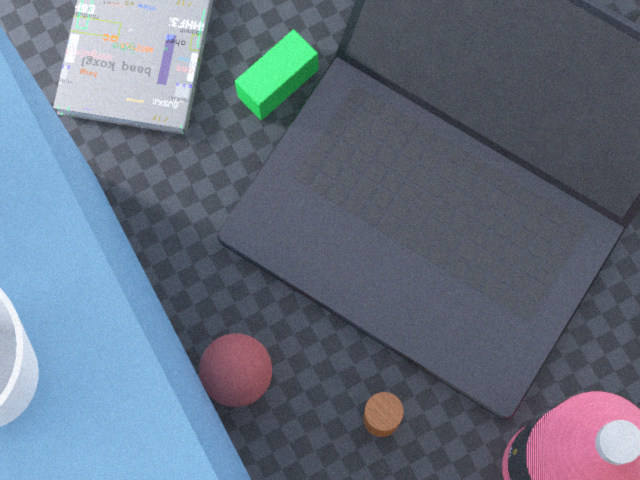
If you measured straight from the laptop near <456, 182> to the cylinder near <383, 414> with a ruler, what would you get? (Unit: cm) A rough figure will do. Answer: 24 cm
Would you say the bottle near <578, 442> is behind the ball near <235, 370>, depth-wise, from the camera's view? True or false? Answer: false
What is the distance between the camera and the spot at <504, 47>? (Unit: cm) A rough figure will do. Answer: 120 cm
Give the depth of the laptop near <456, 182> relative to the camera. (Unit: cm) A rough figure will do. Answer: 128 cm
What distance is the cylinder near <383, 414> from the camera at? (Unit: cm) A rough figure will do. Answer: 118 cm
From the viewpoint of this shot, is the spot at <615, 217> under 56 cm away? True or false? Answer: false
